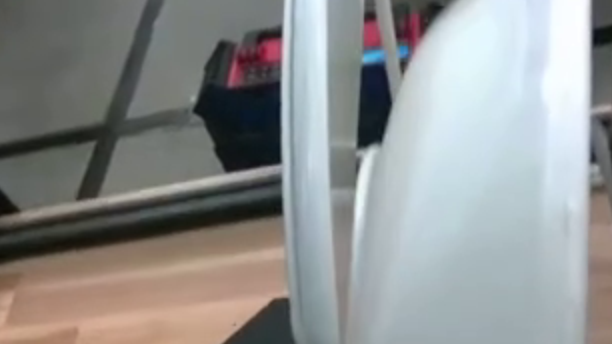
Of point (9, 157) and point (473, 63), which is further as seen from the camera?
point (9, 157)

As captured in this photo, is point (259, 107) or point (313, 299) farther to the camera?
point (259, 107)

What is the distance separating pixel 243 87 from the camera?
118.9 cm

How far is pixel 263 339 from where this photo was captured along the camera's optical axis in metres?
0.09

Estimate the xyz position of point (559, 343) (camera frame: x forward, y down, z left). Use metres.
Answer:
(0.065, 0.018, -0.026)

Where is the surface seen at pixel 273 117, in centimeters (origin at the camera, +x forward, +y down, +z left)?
(123.3, -10.2, 6.2)

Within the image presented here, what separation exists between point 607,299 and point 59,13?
2.47 metres

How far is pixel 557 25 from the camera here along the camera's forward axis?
76 mm

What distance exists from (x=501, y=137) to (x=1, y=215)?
0.44 metres

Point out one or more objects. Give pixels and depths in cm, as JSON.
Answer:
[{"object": "plain white round plate", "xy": [481, 247], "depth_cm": 7.2}]

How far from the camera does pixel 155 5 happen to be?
227.1 cm

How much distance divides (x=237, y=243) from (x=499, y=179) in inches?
12.56

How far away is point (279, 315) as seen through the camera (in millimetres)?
95

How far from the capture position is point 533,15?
0.08m

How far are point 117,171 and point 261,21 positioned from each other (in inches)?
25.85

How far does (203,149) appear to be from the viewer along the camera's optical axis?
1.71 metres

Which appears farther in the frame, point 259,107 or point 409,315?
point 259,107

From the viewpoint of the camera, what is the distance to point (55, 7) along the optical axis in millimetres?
2468
